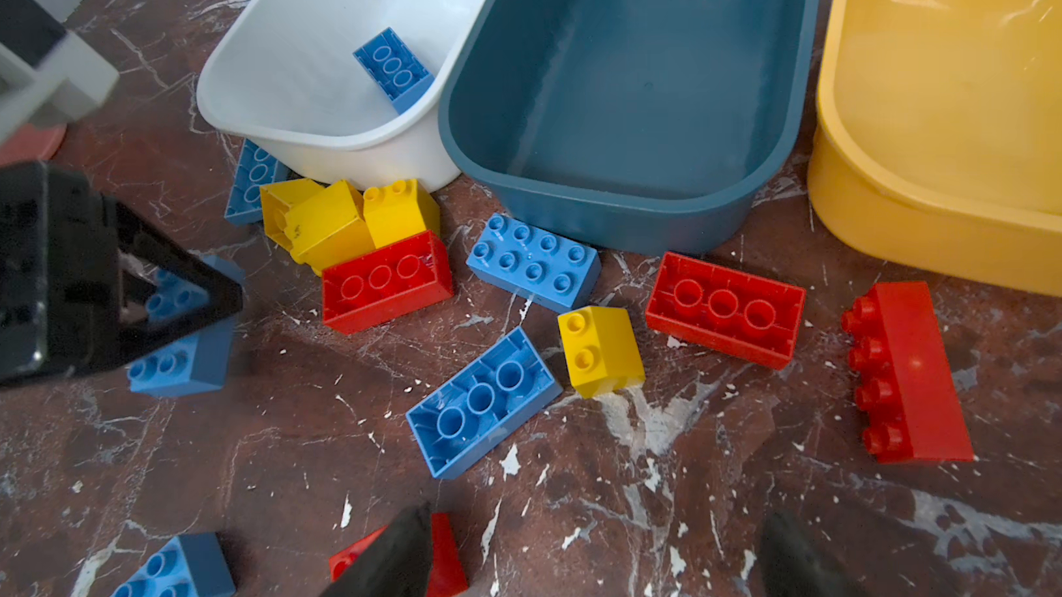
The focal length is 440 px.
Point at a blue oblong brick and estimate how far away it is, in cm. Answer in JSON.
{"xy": [532, 262], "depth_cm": 22.6}
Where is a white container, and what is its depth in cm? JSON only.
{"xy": [305, 18], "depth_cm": 30.1}
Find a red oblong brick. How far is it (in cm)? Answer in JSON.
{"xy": [385, 283], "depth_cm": 23.2}
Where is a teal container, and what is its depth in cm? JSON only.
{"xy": [656, 85], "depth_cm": 27.8}
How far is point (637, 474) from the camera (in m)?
0.197
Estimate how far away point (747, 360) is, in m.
0.208
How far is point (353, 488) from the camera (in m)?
0.216
